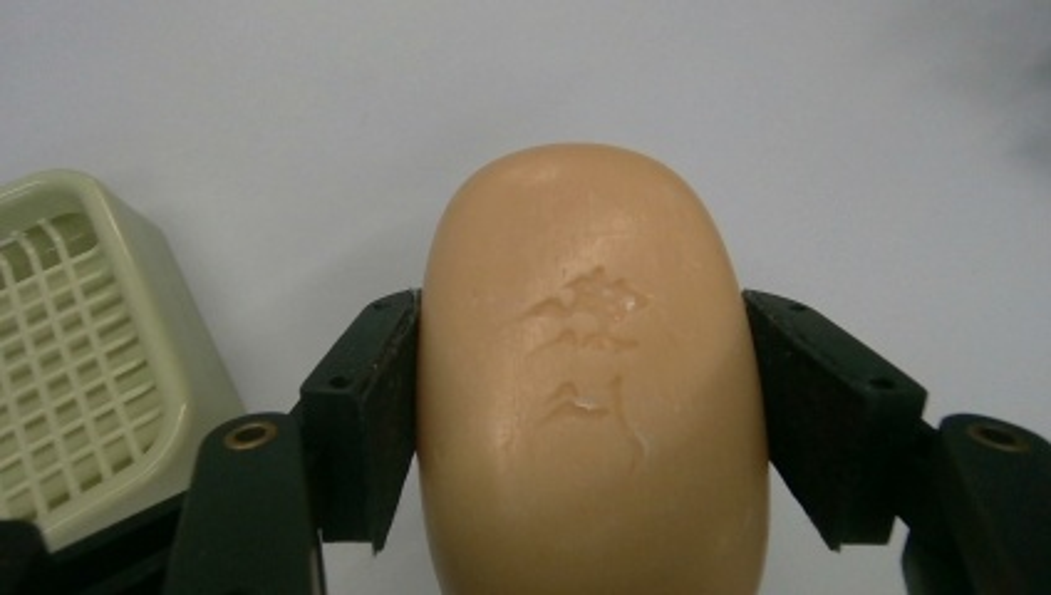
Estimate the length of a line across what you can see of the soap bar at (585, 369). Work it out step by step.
Real size ≈ 5.2 cm
Edges: (420, 369), (754, 369)
Size in the image = 754 − 420 = 334 px
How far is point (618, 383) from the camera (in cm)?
7.5
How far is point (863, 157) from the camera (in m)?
0.227
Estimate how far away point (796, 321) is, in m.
0.084
